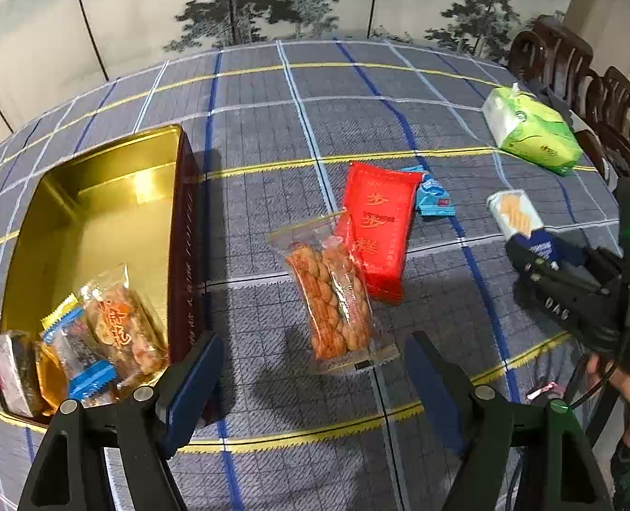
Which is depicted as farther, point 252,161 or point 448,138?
point 448,138

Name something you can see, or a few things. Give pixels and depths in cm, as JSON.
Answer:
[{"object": "gold tin", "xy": [82, 213], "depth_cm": 22.2}, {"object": "red packet", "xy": [378, 227], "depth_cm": 20.1}, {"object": "small blue packet", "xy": [432, 196], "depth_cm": 21.3}]

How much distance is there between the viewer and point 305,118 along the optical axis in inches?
11.32

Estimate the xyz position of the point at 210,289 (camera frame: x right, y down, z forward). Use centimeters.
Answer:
(-7.4, 2.4, 19.2)

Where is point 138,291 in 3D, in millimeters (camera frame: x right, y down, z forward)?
(-136, 27, 190)

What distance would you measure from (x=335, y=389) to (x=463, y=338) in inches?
3.91

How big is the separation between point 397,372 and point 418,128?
261 mm

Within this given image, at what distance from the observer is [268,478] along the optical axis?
135 millimetres

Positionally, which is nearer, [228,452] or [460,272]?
[228,452]

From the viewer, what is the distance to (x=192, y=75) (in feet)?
1.14

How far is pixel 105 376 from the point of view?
128mm

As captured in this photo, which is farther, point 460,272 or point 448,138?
point 448,138

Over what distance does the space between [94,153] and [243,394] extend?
0.824 ft

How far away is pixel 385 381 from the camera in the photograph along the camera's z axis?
0.554ft

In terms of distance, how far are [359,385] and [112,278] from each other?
0.639ft

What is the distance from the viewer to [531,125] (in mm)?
251

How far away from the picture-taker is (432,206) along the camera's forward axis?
216 mm

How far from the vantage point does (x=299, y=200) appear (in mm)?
233
